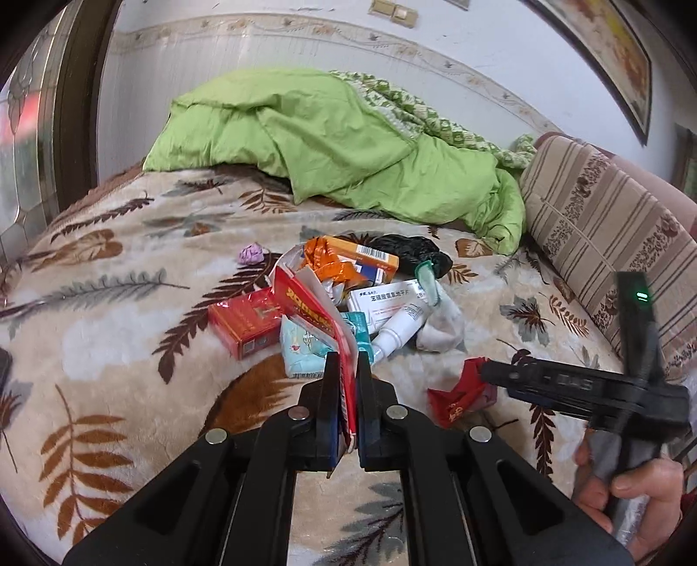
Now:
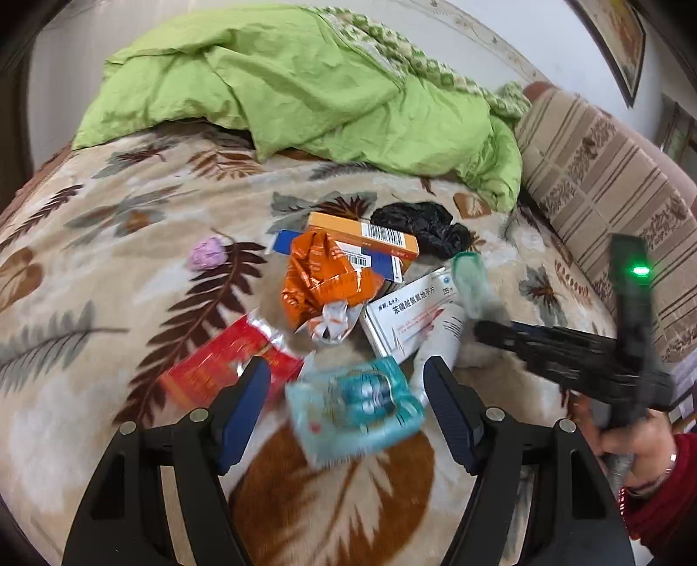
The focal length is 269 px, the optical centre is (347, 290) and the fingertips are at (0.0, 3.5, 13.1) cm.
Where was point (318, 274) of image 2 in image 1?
[318, 263]
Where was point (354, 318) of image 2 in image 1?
[338, 293]
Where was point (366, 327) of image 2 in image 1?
[349, 305]
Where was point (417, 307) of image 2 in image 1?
[392, 301]
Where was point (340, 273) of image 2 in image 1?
[331, 262]
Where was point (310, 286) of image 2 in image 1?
[312, 270]
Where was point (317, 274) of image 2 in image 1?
[318, 263]
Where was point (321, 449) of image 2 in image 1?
[296, 362]
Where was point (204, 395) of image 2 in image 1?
[236, 321]
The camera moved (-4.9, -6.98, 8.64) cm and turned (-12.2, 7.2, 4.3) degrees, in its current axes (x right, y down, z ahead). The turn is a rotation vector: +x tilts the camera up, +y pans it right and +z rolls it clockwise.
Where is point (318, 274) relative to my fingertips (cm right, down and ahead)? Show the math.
Match in image 1: (318, 263)
Lens distortion: small
Corrected for the turn = (318, 263) rotated by (12.2, -7.2, -4.3) degrees = (277, 205)
Disparity in y = 205 - 274 = -69 px
Pixels from centre = 205 - 290 = -85 px
Depth = (focal length * move down - pixels from centre * move ahead) / disparity = (269 * (-6.98) - (-85) * 8.64) / (-69) = (-1877.62 - (-734.4)) / (-69) = -1143.22 / (-69) = 16.6 cm
Right of the camera = (x - centre x) * depth / focal length = (318 - 347) * 16.6 / 269 = -1.8 cm
Down from the camera = (y - centre y) * depth / focal length = (274 - 290) * 16.6 / 269 = -1.0 cm
From the fingertips = (right, down, depth) - fingertips = (-1.8, -1.0, 16.6) - (0.0, 3.5, 13.1) = (-1.8, -4.5, 3.5) cm
Between the fingers? no
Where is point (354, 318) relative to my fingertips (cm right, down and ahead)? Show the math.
Match in image 1: (338, 293)
Lens distortion: small
Corrected for the turn = (338, 293) rotated by (12.2, -7.2, -4.3) degrees = (301, 237)
Disparity in y = 237 - 318 = -81 px
Pixels from centre = 237 - 290 = -53 px
Depth = (focal length * move down - pixels from centre * move ahead) / disparity = (269 * (-6.98) - (-53) * 8.64) / (-81) = (-1877.62 - (-457.92)) / (-81) = -1419.7 / (-81) = 17.5 cm
Right of the camera = (x - centre x) * depth / focal length = (354 - 347) * 17.5 / 269 = 0.5 cm
Down from the camera = (y - centre y) * depth / focal length = (318 - 290) * 17.5 / 269 = 1.8 cm
From the fingertips = (right, down, depth) - fingertips = (0.5, 1.8, 17.5) - (0.0, 3.5, 13.1) = (0.5, -1.7, 4.4) cm
Between the fingers? no
